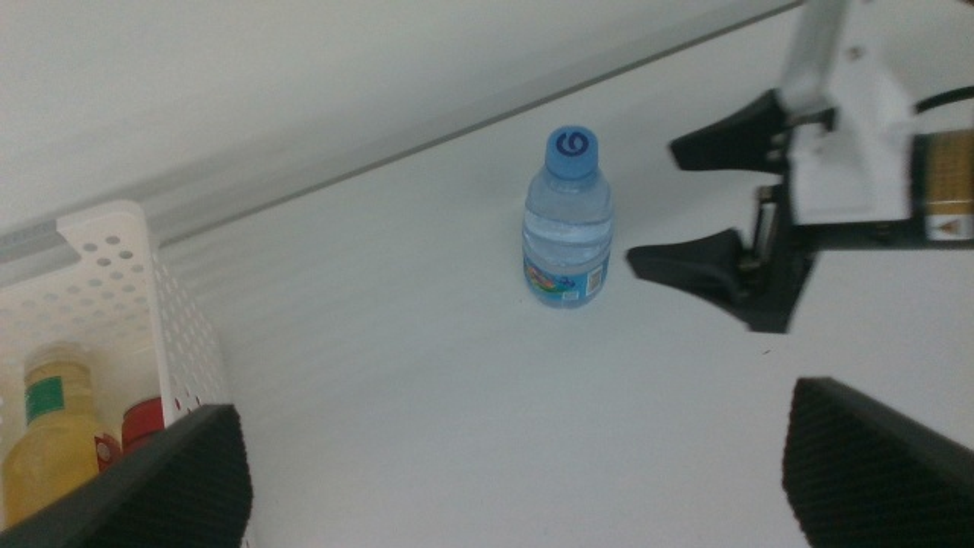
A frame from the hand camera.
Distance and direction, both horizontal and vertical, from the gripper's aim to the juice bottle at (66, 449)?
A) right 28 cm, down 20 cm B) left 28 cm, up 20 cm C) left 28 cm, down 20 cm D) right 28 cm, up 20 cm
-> C)
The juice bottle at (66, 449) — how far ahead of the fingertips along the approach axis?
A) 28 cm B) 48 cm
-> A)
